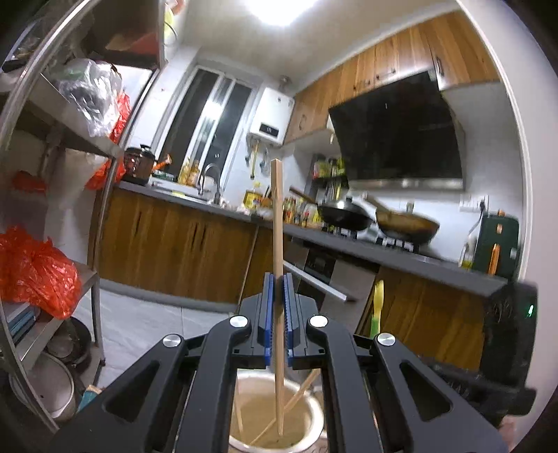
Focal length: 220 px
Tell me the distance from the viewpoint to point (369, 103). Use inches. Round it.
41 in
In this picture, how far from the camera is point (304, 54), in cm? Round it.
154 cm
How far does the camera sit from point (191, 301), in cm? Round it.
143 cm
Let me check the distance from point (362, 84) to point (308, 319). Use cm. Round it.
149 cm
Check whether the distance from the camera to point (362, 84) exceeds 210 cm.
No
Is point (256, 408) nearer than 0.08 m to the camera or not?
No
